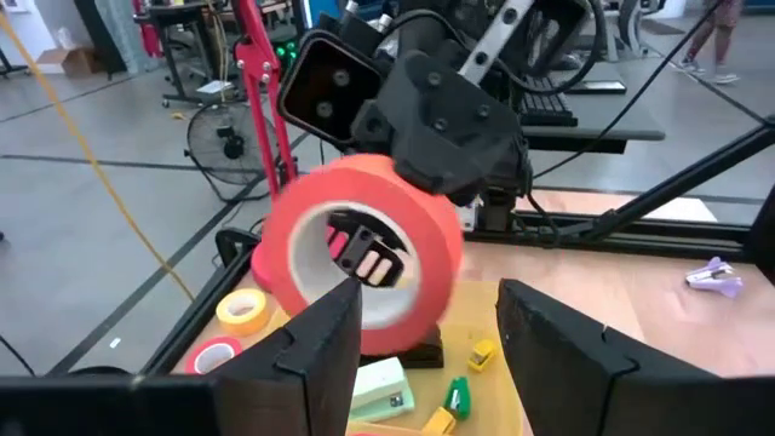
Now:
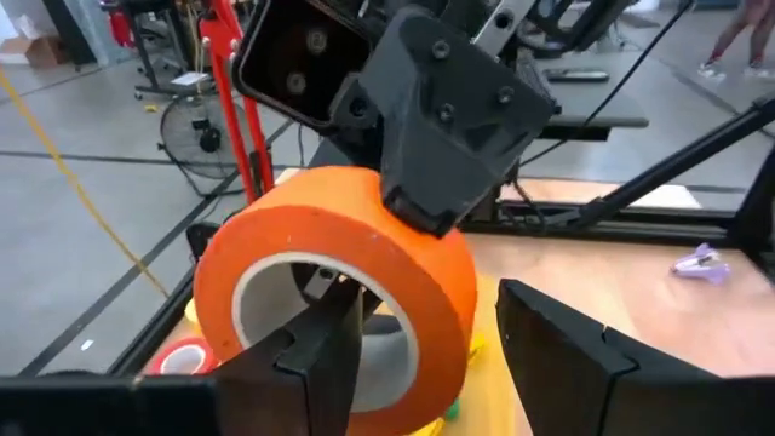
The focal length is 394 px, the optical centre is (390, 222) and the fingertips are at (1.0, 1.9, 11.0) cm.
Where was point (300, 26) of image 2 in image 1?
[328, 66]
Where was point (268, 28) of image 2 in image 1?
[304, 71]
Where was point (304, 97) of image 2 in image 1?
[330, 119]
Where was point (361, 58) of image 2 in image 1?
[375, 89]
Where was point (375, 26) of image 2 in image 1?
[385, 65]
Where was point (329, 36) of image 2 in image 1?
[351, 74]
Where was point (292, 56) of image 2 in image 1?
[321, 89]
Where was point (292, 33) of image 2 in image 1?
[322, 72]
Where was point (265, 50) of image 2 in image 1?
[301, 86]
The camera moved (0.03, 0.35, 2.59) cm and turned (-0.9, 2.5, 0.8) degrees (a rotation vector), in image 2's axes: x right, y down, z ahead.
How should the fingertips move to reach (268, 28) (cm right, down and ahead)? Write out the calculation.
In image 1: (304, 71)
Lens distortion: small
With the camera's turn undone = (304, 71) rotated by (0.9, -2.5, -0.8) degrees = (283, 64)
Parallax in y = 64 - 28 = 36 px
Pixels from centre = 64 - 222 = -158 px
Depth = (focal length * move down - pixels from centre * move ahead) / parallax = (394 * 0.35 - (-158) * 2.59) / 36 = (137.9 - (-409.22)) / 36 = 547.12 / 36 = 15.2 cm
Right of the camera = (x - centre x) * depth / focal length = (268 - 390) * 15.2 / 394 = -4.7 cm
Down from the camera = (y - centre y) * depth / focal length = (28 - 222) * 15.2 / 394 = -7.5 cm
From the fingertips = (right, down, depth) - fingertips = (-4.7, -7.5, 15.2) - (1.0, 1.9, 11.0) = (-5.7, -9.4, 4.2) cm
Would closing now pinch that exact spot? no
